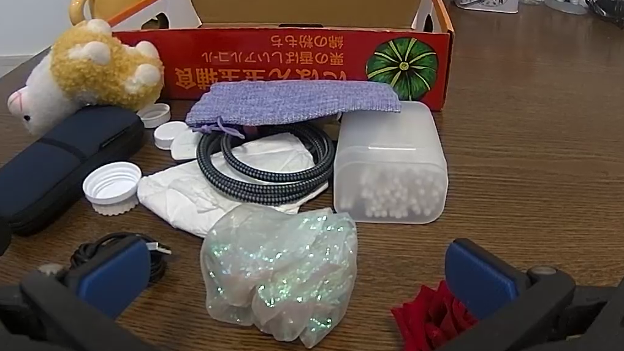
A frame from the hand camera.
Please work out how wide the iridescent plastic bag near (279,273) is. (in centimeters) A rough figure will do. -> 6 cm
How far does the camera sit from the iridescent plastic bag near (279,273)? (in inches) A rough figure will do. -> 7 in
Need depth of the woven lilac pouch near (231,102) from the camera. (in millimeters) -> 319 mm
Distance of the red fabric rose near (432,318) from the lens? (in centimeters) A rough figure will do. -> 17 cm
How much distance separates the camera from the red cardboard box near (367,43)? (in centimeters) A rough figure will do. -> 35 cm
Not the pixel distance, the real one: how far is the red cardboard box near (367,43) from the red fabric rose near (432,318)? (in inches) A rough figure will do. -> 9 in
